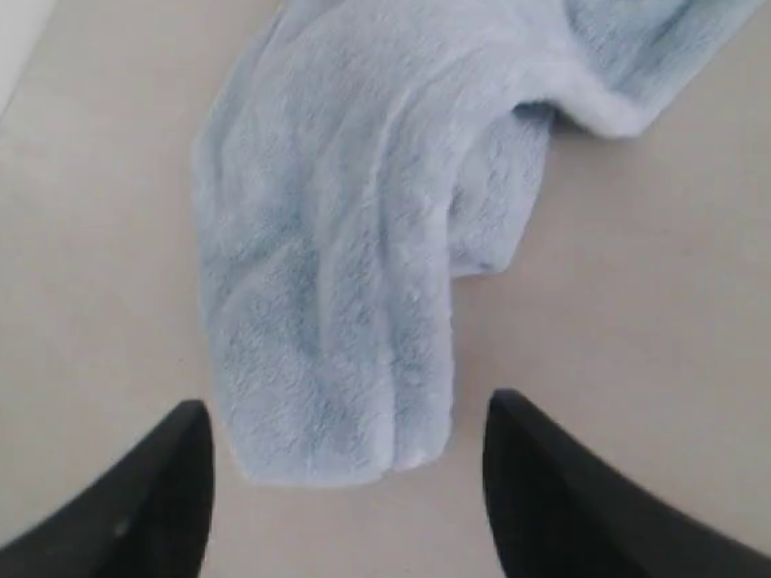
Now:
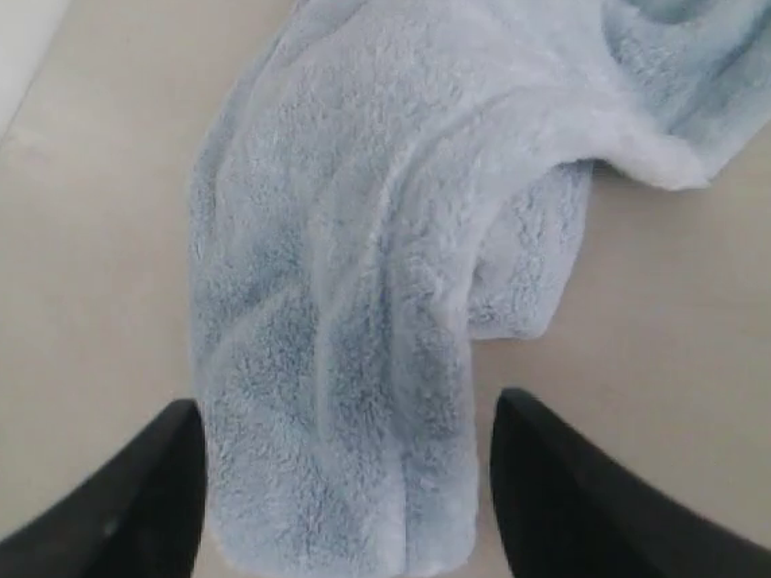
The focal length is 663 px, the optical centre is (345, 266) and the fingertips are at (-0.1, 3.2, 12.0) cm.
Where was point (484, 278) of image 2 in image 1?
[460, 210]
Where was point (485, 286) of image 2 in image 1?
[460, 222]
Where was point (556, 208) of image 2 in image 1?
[519, 156]
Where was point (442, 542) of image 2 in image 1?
[424, 430]
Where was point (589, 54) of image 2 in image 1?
[551, 24]
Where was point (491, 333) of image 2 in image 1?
[463, 268]
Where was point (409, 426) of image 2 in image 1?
[399, 331]
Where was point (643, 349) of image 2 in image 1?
[591, 275]
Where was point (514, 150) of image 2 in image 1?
[487, 89]
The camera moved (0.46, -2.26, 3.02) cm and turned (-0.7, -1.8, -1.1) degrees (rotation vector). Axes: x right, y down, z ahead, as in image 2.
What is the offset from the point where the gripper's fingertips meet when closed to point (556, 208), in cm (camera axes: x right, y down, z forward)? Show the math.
Match in image 1: (519, 156)
Lens distortion: small
With the camera's turn undone = (519, 156) rotated by (0.7, 1.8, 1.1) degrees = (544, 150)
Parallax in y = 150 - 208 = -58 px
Pixels from centre = 150 - 266 = -116 px
Depth = (focal length * move down - pixels from centre * move ahead) / parallax = (663 * (-2.26) - (-116) * 3.02) / (-58) = (-1498.38 - (-350.32)) / (-58) = -1148.06 / (-58) = 19.8 cm
Right of the camera = (x - centre x) * depth / focal length = (556 - 345) * 19.8 / 663 = 6.3 cm
Down from the camera = (y - centre y) * depth / focal length = (208 - 266) * 19.8 / 663 = -1.7 cm
Offset = (right, down, depth) - fingertips = (6.3, -1.7, 19.8) - (-0.1, 3.2, 12.0) = (6.4, -4.9, 7.8) cm
If I closed now, would that point be between the fingertips? no
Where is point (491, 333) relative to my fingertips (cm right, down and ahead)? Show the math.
Match in image 1: (463, 268)
Lens distortion: small
With the camera's turn undone = (463, 268) rotated by (0.7, 1.8, 1.1) degrees = (485, 262)
Parallax in y = 262 - 333 = -71 px
Pixels from centre = 262 - 266 = -4 px
Depth = (focal length * move down - pixels from centre * move ahead) / parallax = (663 * (-2.26) - (-4) * 3.02) / (-71) = (-1498.38 - (-12.08)) / (-71) = -1486.3 / (-71) = 20.9 cm
Right of the camera = (x - centre x) * depth / focal length = (491 - 345) * 20.9 / 663 = 4.6 cm
Down from the camera = (y - centre y) * depth / focal length = (333 - 266) * 20.9 / 663 = 2.1 cm
Offset = (right, down, depth) - fingertips = (4.6, 2.1, 20.9) - (-0.1, 3.2, 12.0) = (4.7, -1.1, 8.9) cm
If I closed now, would that point be between the fingertips? no
